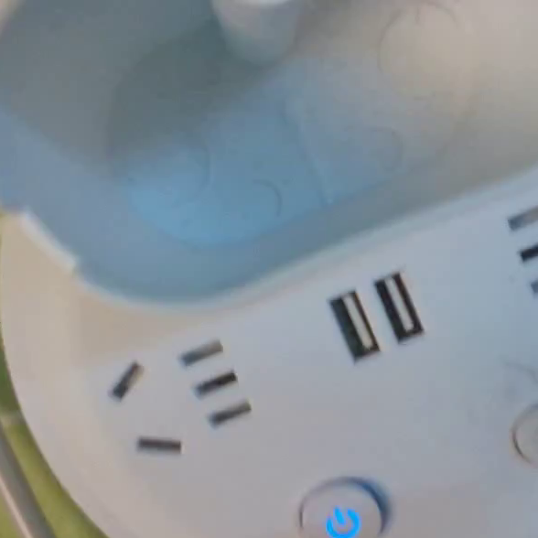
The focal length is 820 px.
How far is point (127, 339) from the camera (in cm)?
14.4
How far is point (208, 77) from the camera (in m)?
0.136
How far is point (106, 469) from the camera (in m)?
0.151
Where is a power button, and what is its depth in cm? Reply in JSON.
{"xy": [340, 506], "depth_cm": 15.3}
